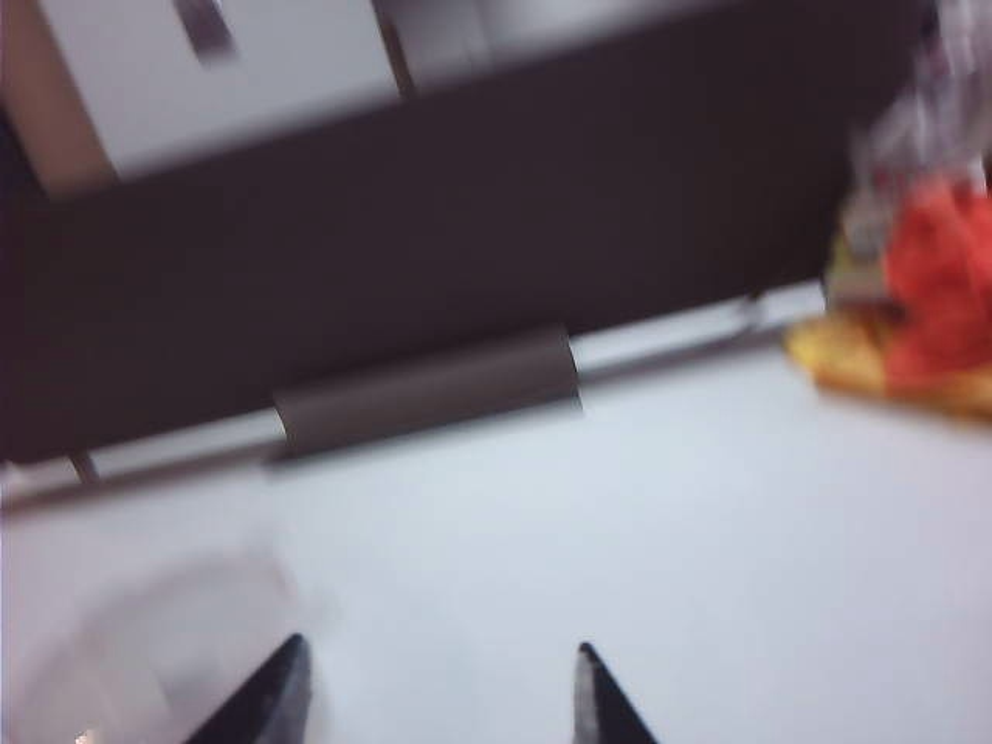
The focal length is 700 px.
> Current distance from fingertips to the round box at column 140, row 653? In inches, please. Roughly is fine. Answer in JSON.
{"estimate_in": 17}
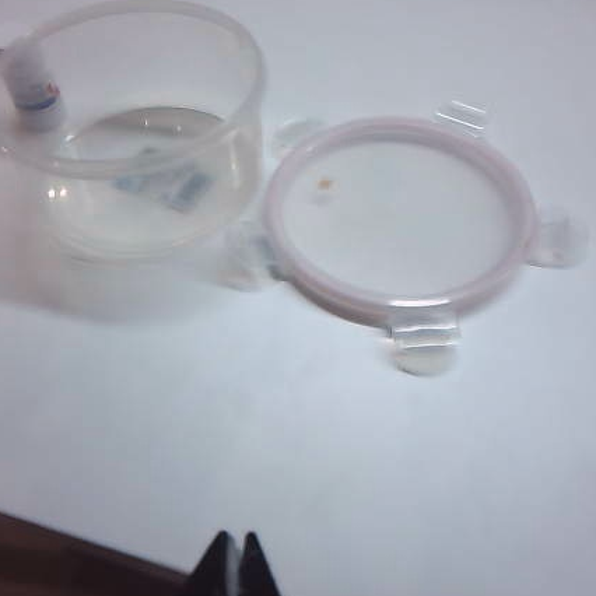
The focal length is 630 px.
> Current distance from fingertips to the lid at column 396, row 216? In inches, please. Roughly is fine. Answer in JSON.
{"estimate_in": 12}
